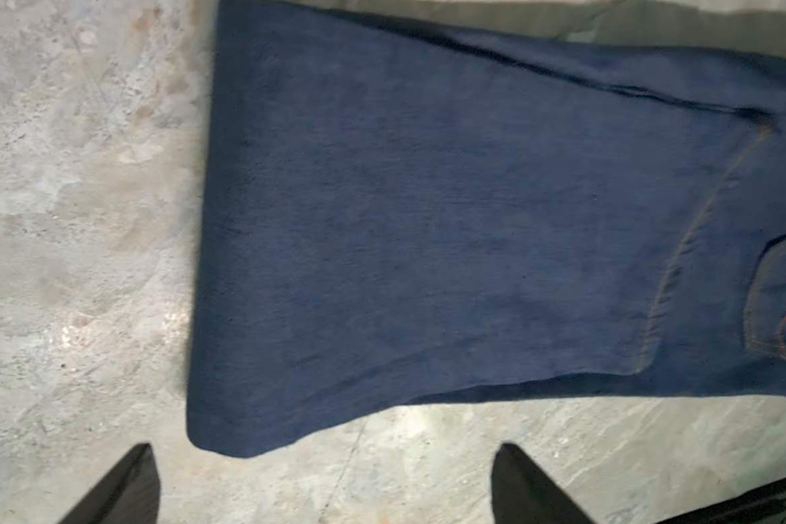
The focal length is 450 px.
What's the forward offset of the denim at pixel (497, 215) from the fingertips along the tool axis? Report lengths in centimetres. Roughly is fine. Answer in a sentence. The axial distance from the jaws to the denim at pixel (497, 215) is 14 cm.
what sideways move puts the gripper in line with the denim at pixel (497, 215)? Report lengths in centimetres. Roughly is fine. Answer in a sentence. To line the gripper up with the denim at pixel (497, 215), it needs to move 9 cm to the right.
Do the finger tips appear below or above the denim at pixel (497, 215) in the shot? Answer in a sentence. The finger tips appear below the denim at pixel (497, 215) in the shot.
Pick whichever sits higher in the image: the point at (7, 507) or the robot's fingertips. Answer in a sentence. In the image, the robot's fingertips appear higher than the point at (7, 507).
